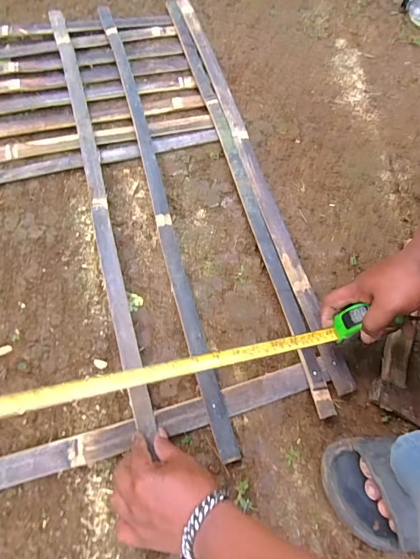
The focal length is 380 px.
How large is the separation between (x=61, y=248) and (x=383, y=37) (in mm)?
848

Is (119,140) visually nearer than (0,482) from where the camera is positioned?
No

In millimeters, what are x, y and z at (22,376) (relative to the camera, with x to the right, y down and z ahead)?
(-254, 127, 527)

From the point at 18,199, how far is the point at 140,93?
31.0cm

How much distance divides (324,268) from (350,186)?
0.572ft

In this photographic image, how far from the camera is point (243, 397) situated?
528 millimetres

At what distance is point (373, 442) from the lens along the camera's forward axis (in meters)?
0.510

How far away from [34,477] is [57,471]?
2.9cm

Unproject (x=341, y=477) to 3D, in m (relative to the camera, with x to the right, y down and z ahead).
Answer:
(0.163, 0.240, 0.491)

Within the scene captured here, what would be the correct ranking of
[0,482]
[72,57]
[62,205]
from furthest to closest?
1. [72,57]
2. [62,205]
3. [0,482]

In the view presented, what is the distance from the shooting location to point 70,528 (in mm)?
477

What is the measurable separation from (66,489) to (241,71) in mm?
789

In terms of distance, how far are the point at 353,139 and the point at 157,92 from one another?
396 mm

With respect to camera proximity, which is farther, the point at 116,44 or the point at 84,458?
the point at 116,44

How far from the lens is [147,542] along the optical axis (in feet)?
1.395

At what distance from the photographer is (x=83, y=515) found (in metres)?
0.482

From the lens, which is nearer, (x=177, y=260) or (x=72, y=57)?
(x=177, y=260)

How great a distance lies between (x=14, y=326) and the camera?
1.786ft

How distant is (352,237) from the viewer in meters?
0.631

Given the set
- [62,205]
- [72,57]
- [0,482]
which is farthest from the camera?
[72,57]

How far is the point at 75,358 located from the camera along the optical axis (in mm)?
540

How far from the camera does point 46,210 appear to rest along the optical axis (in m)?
0.617

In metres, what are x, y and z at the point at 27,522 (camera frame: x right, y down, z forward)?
(-0.215, 0.282, 0.476)
